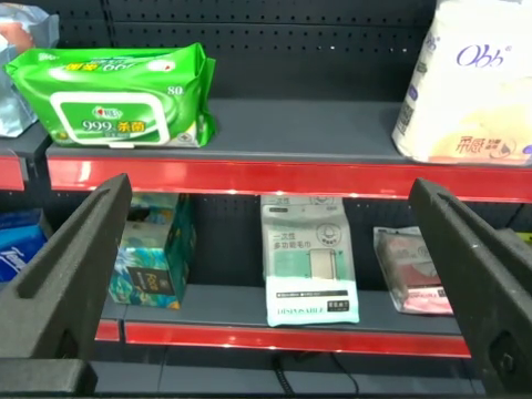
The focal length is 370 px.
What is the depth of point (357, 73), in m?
0.594
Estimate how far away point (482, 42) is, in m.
0.330
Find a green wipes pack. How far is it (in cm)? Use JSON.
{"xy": [114, 98], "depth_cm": 36.5}
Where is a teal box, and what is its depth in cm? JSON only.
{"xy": [155, 248], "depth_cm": 57.9}
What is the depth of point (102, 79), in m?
0.357
